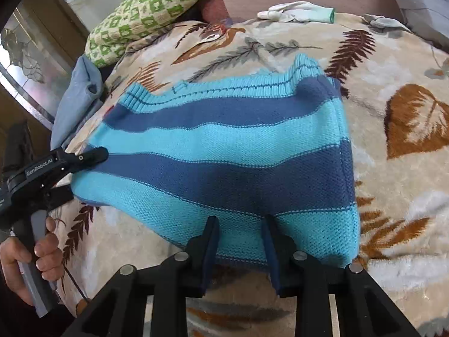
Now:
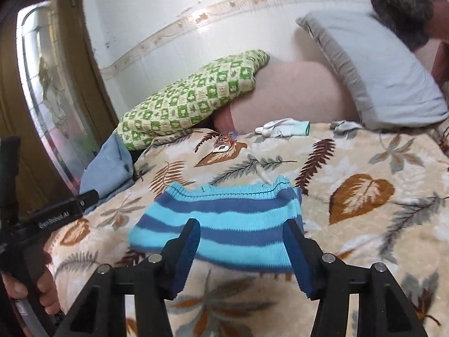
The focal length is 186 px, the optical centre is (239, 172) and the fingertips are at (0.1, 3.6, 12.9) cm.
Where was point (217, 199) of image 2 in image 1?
[189, 101]
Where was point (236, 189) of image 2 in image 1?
[224, 83]
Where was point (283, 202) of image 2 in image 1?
[308, 105]
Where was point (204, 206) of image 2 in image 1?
[170, 117]
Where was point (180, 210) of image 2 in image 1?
[137, 128]
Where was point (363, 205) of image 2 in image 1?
[431, 136]
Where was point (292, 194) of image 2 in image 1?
[328, 88]
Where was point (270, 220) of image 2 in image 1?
[284, 143]
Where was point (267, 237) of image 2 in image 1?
[277, 176]
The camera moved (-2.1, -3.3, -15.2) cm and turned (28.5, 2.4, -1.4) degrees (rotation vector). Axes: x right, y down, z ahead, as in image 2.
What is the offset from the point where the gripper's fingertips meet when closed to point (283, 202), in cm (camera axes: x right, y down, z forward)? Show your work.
In image 1: (308, 105)
Lens distortion: too large to triangulate
Depth by eye ≈ 30.2 cm
Right of the camera ≈ 7.3 cm
Down from the camera ≈ 4.9 cm
From the fingertips = (right, down, depth) − fingertips = (7.3, 4.9, 30.2) − (0.1, 3.6, 12.9) = (7.2, 1.3, 17.3) cm
Would closing now pinch that exact spot? no
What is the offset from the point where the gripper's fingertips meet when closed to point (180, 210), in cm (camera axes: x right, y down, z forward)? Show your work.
In image 1: (137, 128)
Lens distortion: too large to triangulate
Depth by eye ≈ 35.5 cm
Right of the camera ≈ -11.8 cm
Down from the camera ≈ 7.5 cm
From the fingertips = (right, down, depth) − fingertips = (-11.8, 7.5, 35.5) − (0.1, 3.6, 12.9) = (-11.9, 3.9, 22.6) cm
Would closing now pinch that exact spot? no
